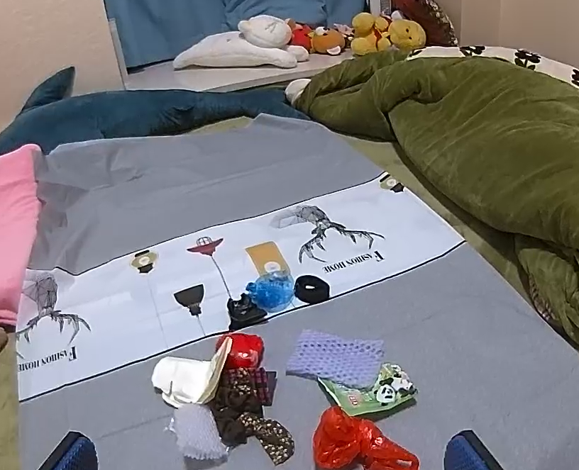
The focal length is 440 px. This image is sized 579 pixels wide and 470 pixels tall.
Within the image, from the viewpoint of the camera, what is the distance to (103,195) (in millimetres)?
1134

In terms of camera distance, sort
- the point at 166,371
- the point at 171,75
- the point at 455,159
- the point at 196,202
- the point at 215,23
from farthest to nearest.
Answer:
the point at 215,23
the point at 171,75
the point at 196,202
the point at 455,159
the point at 166,371

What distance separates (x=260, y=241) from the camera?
2.978ft

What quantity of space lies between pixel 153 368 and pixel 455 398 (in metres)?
0.473

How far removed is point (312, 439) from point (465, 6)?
188.7cm

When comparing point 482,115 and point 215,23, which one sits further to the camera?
point 215,23

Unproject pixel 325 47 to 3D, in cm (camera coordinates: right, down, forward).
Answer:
(15.6, -81.4, 175.2)

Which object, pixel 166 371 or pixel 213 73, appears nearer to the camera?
pixel 166 371

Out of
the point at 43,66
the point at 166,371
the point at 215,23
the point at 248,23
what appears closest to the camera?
the point at 166,371

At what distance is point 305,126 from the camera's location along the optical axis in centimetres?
134.7

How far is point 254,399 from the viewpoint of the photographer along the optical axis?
0.569 m

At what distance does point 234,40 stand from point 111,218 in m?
0.982

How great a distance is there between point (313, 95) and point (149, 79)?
2.613 feet

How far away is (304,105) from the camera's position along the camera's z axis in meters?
1.424

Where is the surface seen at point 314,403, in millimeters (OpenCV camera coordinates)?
(37, 238, 589)

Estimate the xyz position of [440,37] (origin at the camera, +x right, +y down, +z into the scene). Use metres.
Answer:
(0.633, -0.863, 1.647)

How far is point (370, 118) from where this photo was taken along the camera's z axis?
1.243 meters

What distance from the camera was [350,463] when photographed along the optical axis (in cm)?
50.6

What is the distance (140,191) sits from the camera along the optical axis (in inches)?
44.62

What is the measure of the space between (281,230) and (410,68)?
0.615 metres

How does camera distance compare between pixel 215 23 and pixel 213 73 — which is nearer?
pixel 213 73

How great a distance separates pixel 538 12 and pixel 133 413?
2.051m

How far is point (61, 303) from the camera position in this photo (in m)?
0.790
